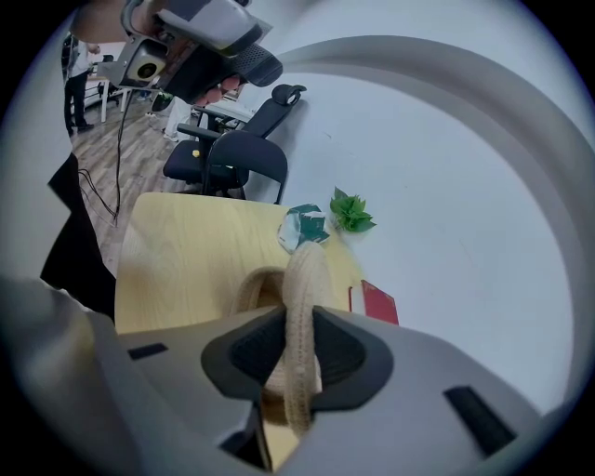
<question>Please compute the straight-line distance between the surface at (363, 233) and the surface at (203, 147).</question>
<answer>88.1 centimeters</answer>
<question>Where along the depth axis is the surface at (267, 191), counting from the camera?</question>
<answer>103.8 centimeters</answer>
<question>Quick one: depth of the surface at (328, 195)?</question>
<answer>62.2 centimeters</answer>
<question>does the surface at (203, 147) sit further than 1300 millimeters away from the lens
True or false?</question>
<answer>False</answer>
